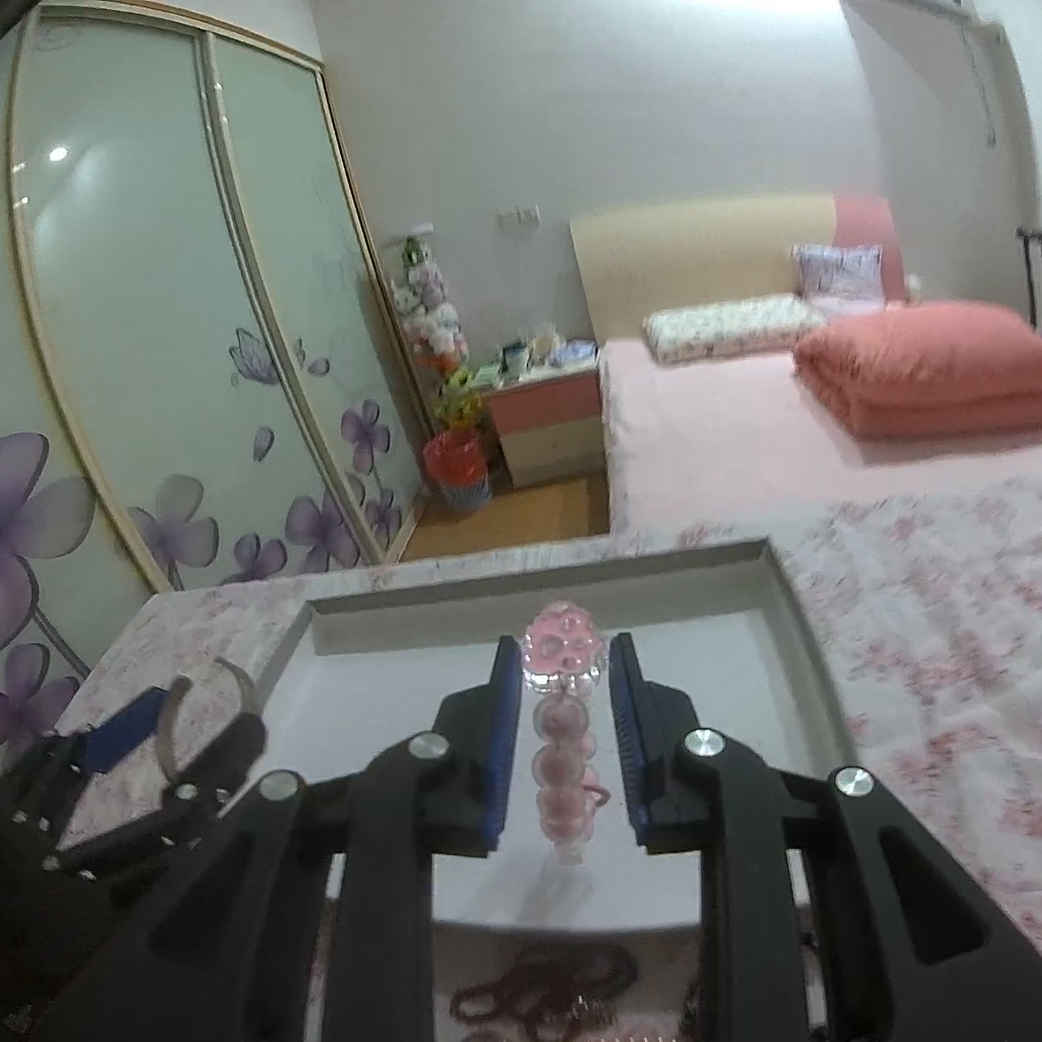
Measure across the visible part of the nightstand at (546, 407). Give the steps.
Real span ≈ 46.3 cm
Endpoints: (538, 367), (560, 476)
Span in the image = √((560 − 538)² + (476 − 367)²) = 111 px
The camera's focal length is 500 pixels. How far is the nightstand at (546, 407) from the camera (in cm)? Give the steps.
Depth = focal length × real span ÷ span in the image = 500 × 46.3 ÷ 111 = 208.6 cm
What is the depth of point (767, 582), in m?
0.278
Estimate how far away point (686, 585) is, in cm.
29.4
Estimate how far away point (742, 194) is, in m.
1.677
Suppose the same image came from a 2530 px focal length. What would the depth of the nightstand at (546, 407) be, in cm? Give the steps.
Depth = focal length × real span ÷ span in the image = 2530 × 46.3 ÷ 111 = 1055.3 cm
